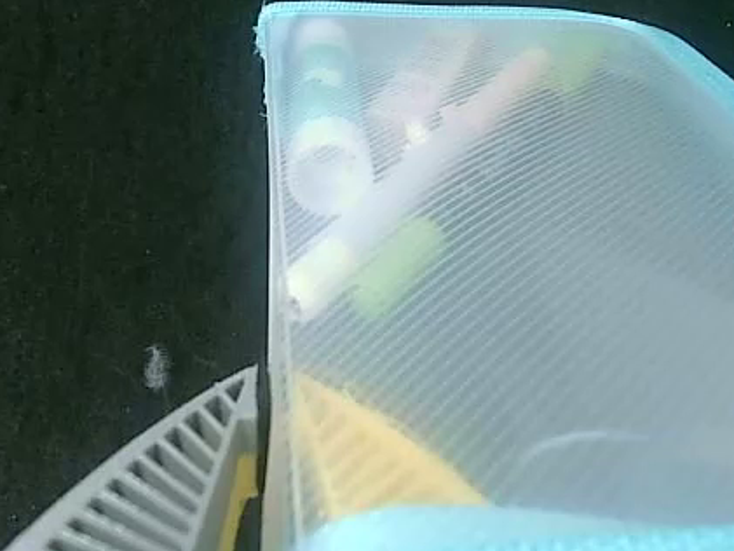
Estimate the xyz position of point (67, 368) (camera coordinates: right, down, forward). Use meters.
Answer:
(-0.088, 0.028, 0.232)

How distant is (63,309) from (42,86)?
0.230 feet

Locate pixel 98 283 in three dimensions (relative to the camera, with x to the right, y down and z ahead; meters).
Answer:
(-0.081, 0.002, 0.237)

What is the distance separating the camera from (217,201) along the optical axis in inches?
9.56

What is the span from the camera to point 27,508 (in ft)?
0.740

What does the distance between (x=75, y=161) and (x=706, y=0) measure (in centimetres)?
21.2

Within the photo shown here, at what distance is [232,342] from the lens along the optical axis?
0.237m

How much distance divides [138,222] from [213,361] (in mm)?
48

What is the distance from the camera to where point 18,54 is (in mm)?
246

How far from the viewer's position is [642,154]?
23.7cm

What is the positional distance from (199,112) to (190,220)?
0.113 ft

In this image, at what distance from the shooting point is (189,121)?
0.806 feet

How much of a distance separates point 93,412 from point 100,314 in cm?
2.9

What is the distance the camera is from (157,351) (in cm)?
23.5

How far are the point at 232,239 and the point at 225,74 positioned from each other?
53 mm

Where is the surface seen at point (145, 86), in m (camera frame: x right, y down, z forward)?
(-0.069, -0.059, 0.246)

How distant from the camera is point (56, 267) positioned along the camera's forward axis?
237 mm

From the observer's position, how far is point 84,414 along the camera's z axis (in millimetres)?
231
